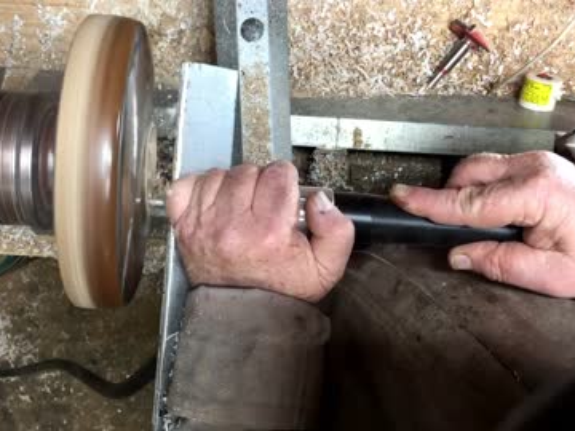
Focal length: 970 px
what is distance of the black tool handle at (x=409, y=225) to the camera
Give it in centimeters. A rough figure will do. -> 64 cm
